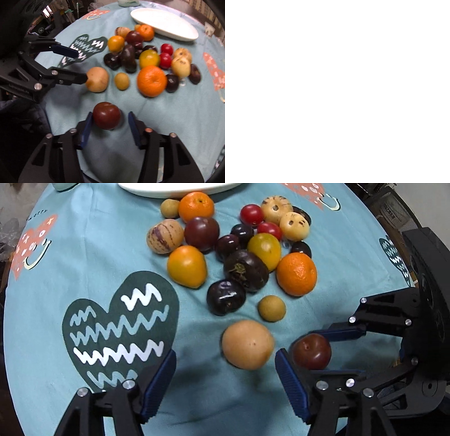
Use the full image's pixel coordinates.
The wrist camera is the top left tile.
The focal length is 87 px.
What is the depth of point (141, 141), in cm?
6.5
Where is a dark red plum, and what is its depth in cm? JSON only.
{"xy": [106, 115], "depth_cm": 10.2}
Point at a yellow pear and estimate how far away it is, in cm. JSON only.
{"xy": [180, 67], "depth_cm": 10.6}
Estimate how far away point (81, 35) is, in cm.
23.6
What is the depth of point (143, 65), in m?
0.131
